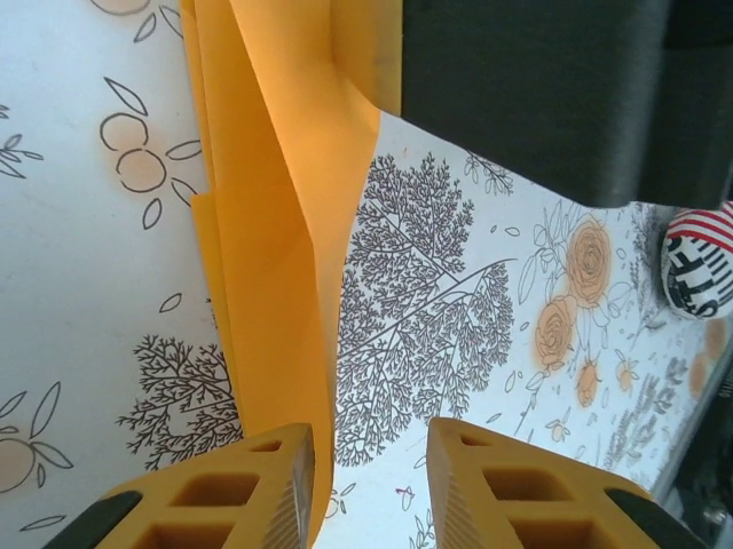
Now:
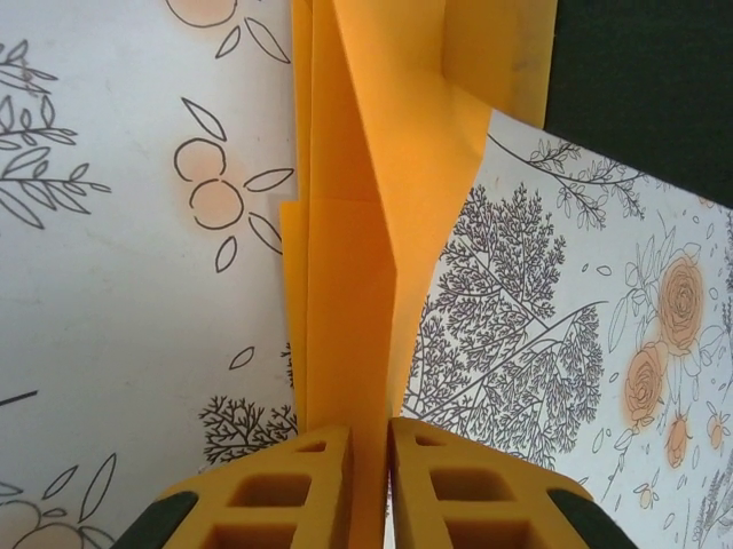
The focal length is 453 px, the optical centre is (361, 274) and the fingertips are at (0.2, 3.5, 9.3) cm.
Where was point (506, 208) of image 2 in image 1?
[415, 175]
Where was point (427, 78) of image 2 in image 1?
[320, 67]
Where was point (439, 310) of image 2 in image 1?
[352, 264]
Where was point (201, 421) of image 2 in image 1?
[135, 356]
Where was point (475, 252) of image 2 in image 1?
[386, 213]
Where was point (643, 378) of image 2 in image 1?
[553, 327]
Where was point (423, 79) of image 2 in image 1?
[317, 68]
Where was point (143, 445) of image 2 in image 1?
[84, 375]
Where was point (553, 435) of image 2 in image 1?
[466, 375]
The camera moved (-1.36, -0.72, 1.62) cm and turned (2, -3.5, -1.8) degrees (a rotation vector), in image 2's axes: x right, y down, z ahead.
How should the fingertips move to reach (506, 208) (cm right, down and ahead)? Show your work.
Match in image 1: (415, 175)
Lens distortion: small
Corrected for the turn = (415, 175) rotated by (-2, 3.5, 1.8) degrees = (446, 193)
Parallax in x = 446 - 506 = -60 px
Pixels from centre = 446 - 361 = 85 px
Depth = (focal length × move right - pixels from centre × move ahead) / parallax = (453 × (-1.36) - 85 × 1.62) / (-60) = (-616.08 - 137.7) / (-60) = -753.78 / (-60) = 12.6 cm
Right of the camera = (x - centre x) × depth / focal length = (506 - 361) × 12.6 / 453 = 4.0 cm
Down from the camera = (y - centre y) × depth / focal length = (208 - 274) × 12.6 / 453 = -1.8 cm
Offset = (right, down, depth) - fingertips = (4.0, -1.8, 12.6) - (0.2, 3.5, 9.3) = (3.8, -5.3, 3.3) cm
Between the fingers? no
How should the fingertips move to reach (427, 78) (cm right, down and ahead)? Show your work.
Match in image 1: (320, 67)
Lens distortion: small
Corrected for the turn = (320, 67) rotated by (-2, 3.5, 1.8) degrees = (354, 86)
Parallax in x = 354 - 427 = -73 px
Pixels from centre = 354 - 361 = -7 px
Depth = (focal length × move right - pixels from centre × move ahead) / parallax = (453 × (-1.36) - (-7) × 1.62) / (-73) = (-616.08 - (-11.34)) / (-73) = -604.74 / (-73) = 8.3 cm
Right of the camera = (x - centre x) × depth / focal length = (427 - 361) × 8.3 / 453 = 1.2 cm
Down from the camera = (y - centre y) × depth / focal length = (78 - 274) × 8.3 / 453 = -3.6 cm
Offset = (right, down, depth) - fingertips = (1.2, -3.6, 8.3) - (0.2, 3.5, 9.3) = (1.0, -7.1, -1.0) cm
Between the fingers? no
